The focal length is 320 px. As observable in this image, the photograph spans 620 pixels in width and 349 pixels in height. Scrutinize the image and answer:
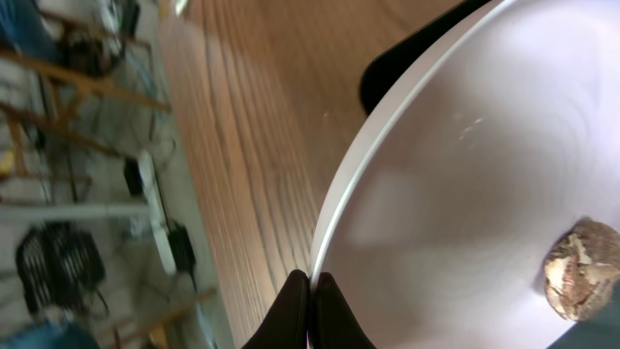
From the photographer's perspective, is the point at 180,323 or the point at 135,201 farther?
the point at 135,201

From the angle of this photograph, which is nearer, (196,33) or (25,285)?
(196,33)

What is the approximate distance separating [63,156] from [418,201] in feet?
8.375

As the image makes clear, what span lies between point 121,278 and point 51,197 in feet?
2.877

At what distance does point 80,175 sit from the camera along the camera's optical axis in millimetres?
1938

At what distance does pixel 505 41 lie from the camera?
0.101 metres

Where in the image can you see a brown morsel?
[579, 269]

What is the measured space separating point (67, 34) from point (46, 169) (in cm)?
113.6

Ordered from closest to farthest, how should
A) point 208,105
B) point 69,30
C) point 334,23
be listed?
1. point 334,23
2. point 208,105
3. point 69,30

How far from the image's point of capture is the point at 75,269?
64.43 inches

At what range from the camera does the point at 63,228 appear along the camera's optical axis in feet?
5.533

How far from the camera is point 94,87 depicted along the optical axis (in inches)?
53.27

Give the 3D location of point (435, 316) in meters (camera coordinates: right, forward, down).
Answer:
(0.057, 0.143, 0.065)

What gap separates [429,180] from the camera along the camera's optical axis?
0.396 ft

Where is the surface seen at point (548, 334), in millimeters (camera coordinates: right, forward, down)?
(122, 160, 82)

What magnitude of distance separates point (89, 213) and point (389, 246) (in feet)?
5.690

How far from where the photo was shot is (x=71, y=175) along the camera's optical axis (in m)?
1.989

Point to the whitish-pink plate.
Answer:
(484,174)

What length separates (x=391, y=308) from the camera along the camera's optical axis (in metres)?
0.131
